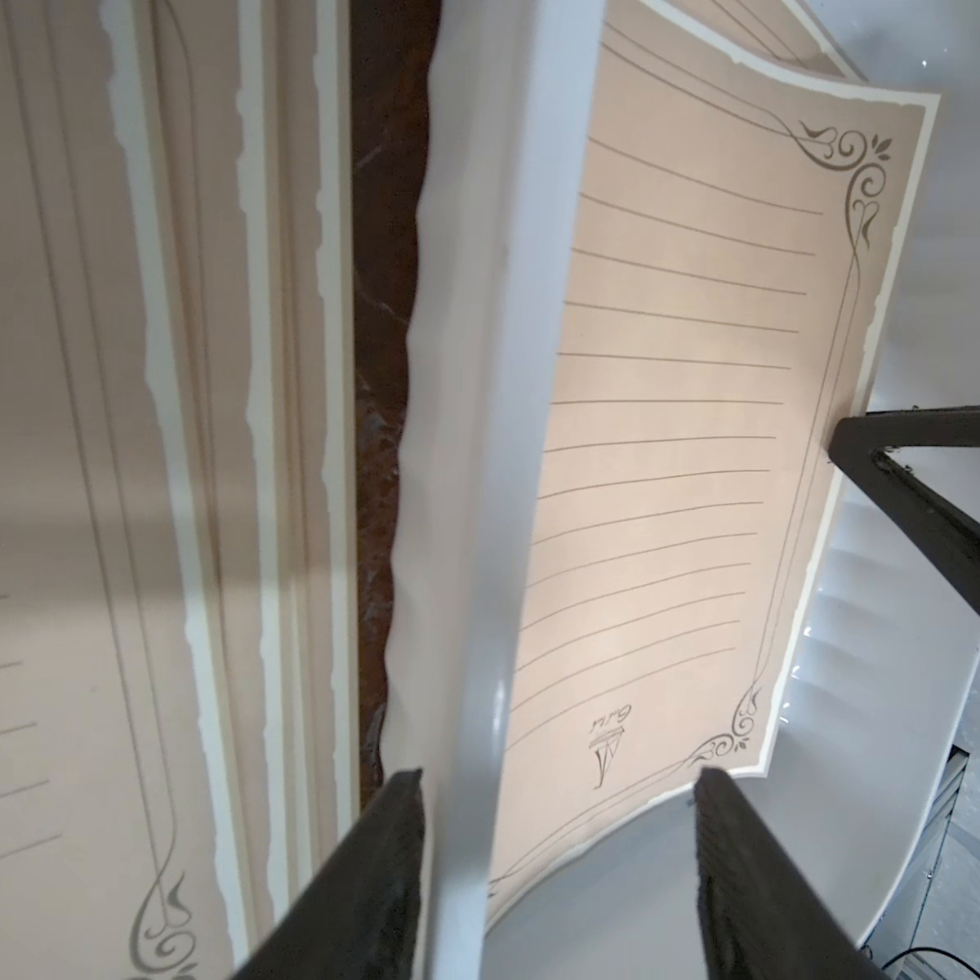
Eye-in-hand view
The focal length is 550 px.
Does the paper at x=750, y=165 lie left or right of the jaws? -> right
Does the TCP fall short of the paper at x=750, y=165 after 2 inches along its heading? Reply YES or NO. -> YES
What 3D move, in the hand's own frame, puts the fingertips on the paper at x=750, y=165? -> 2.3 inches to the right, then 3.7 inches up, then 5.0 inches forward
